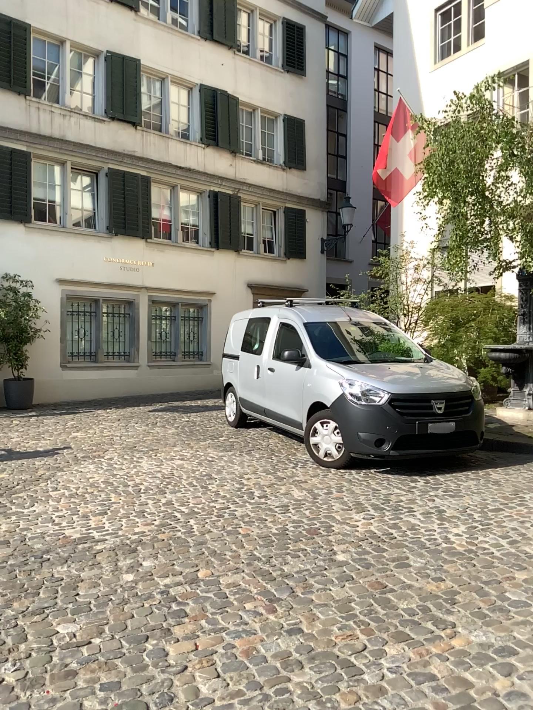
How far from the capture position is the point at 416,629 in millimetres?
2725

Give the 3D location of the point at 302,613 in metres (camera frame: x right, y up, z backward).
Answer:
(0.17, -1.28, -2.91)

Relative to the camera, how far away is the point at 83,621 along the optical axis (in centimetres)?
290

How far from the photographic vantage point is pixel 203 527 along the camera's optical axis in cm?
418

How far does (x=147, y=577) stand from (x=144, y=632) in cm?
62

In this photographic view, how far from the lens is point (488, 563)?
11.2ft

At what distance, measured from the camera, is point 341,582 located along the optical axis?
10.6 feet

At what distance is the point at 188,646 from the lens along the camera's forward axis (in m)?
2.65

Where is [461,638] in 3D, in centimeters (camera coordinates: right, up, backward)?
(87, -128, -264)

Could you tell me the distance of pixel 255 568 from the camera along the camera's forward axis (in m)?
3.45

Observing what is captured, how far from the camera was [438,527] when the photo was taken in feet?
13.3

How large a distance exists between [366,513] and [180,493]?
1.58m

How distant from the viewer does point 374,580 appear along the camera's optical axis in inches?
128

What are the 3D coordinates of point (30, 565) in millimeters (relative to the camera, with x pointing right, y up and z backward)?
(-1434, -1288, -3570)
